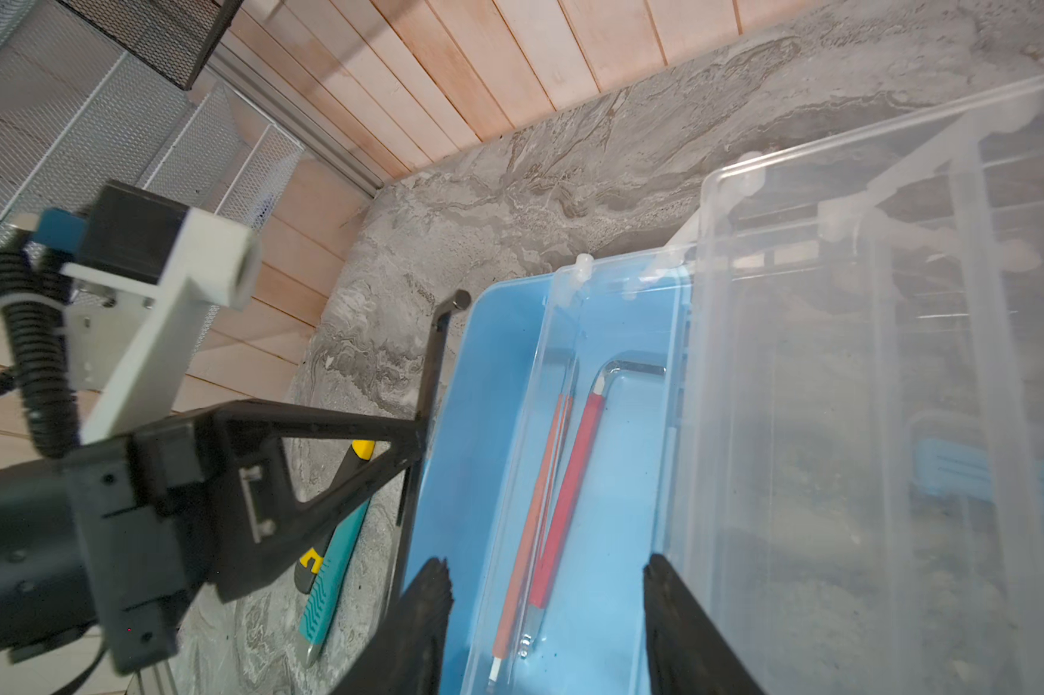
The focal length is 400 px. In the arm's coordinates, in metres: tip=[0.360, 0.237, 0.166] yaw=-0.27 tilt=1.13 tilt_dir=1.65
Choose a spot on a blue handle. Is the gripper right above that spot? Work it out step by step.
Blue handle: pixel (330, 577)
Going straight down, the gripper lands at: (713, 591)
Gap right in the picture ≈ -0.331 m
Gap up in the picture ≈ 0.020 m
Picture right, in the arm's axes = (cos(yaw), sin(yaw)) = (cos(-0.27), sin(-0.27)) = (0.964, -0.267)
Picture up, in the arm's axes = (-sin(yaw), cos(yaw)) = (0.267, 0.964)
Move = gap right × picture right + gap up × picture up = -0.331 × (0.964, -0.267) + 0.020 × (0.267, 0.964) = (-0.314, 0.108) m
Goal = tip + move = (0.360, 0.237) + (-0.314, 0.108) = (0.046, 0.345) m
Distance to move = √((-0.314)² + 0.108²) = 0.332 m
Lined up (within 0.02 m)? 0.332 ≥ 0.02, so no
